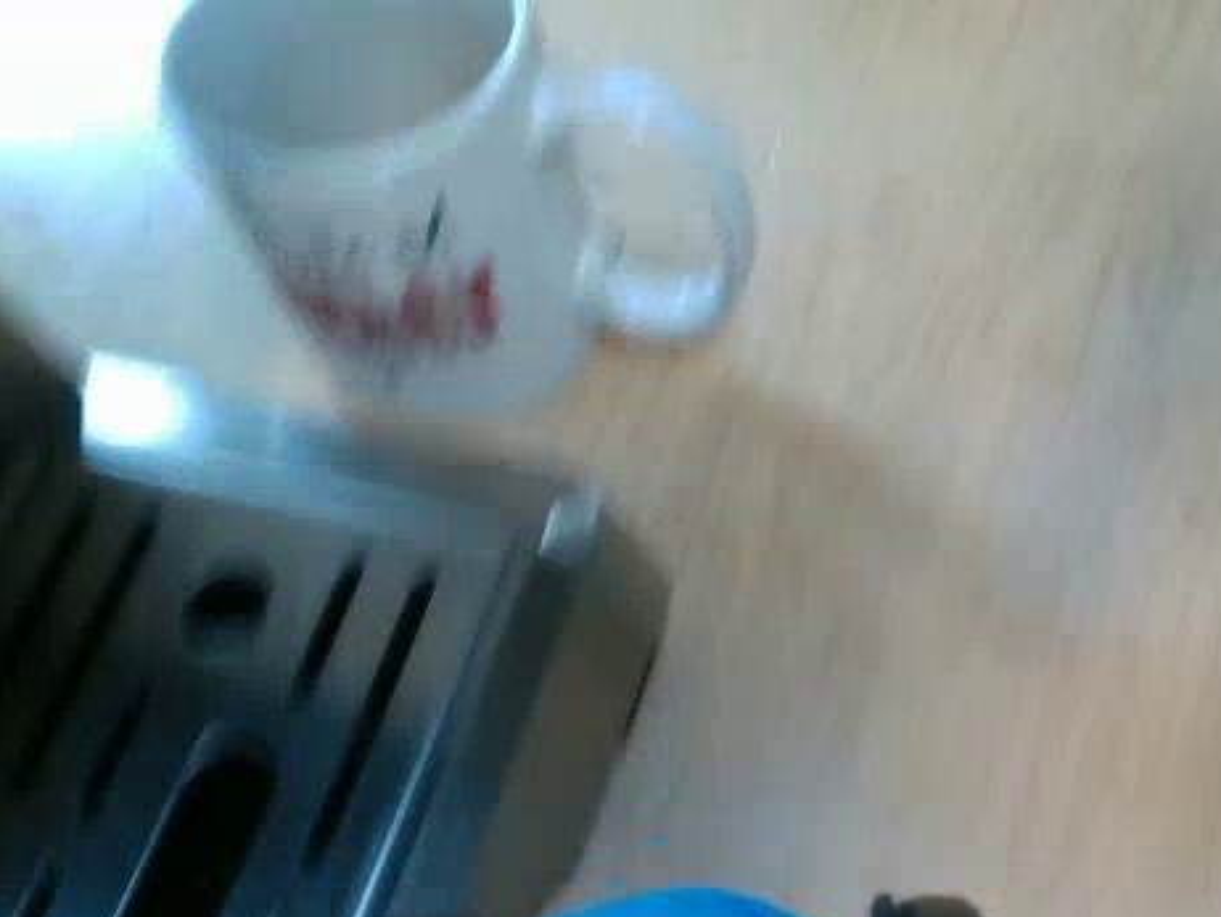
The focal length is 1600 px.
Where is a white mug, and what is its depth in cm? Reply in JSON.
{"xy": [405, 186], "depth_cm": 32.8}
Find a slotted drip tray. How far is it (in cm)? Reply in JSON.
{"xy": [165, 741], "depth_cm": 31.1}
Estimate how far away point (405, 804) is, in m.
0.297
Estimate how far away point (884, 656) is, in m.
0.357
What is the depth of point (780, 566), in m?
0.371
